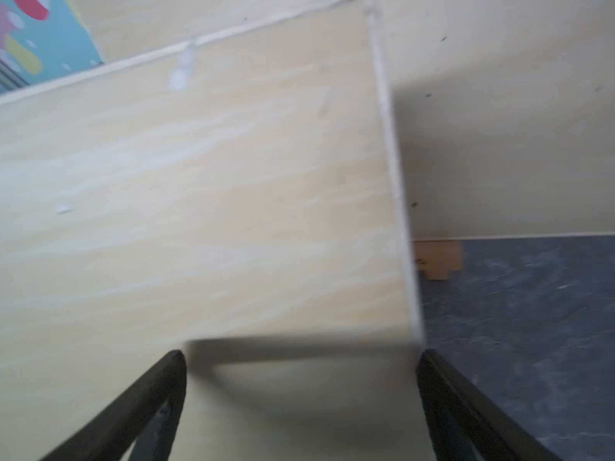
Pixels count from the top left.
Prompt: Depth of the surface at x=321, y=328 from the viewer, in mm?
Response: Roughly 95 mm.

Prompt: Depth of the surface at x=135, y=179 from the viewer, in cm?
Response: Roughly 9.2 cm.

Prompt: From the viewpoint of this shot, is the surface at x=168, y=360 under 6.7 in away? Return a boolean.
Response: True

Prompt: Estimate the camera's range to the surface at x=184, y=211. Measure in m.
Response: Roughly 0.092 m.

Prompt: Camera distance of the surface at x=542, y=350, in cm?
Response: Roughly 21.3 cm.

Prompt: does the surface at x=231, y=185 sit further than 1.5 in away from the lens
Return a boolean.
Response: True

